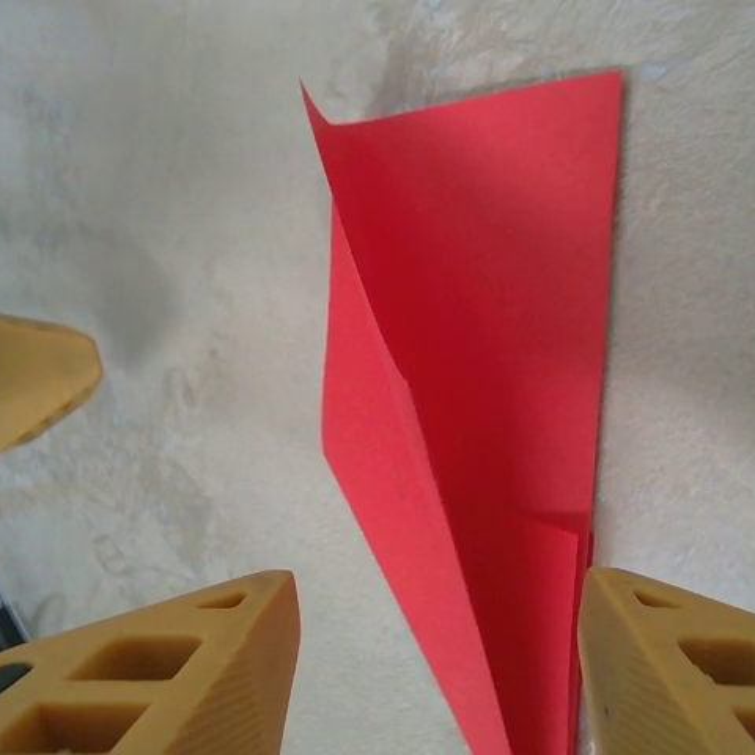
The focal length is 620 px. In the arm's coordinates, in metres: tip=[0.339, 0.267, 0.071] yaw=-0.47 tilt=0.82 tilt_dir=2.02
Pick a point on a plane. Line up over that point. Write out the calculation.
Plane: at (472, 346)
Where the gripper would land: (610, 525)
Error right in the picture ≈ -0.036 m
Error up in the picture ≈ 0.040 m
Picture right, in the arm's axes = (cos(yaw), sin(yaw)) = (cos(-0.47), sin(-0.47)) = (0.892, -0.453)
Picture up, in the arm's axes = (-sin(yaw), cos(yaw)) = (0.453, 0.892)
Move = error right * picture right + error up * picture up = -0.036 * (0.892, -0.453) + 0.040 * (0.453, 0.892) = (-0.014, 0.052) m
Goal = tip + move = (0.339, 0.267) + (-0.014, 0.052) = (0.325, 0.319) m
Distance to move = sqrt((-0.014)^2 + 0.052^2) = 0.054 m
Lined up before moving (within 0.02 m)? 0.054 >= 0.02, so no
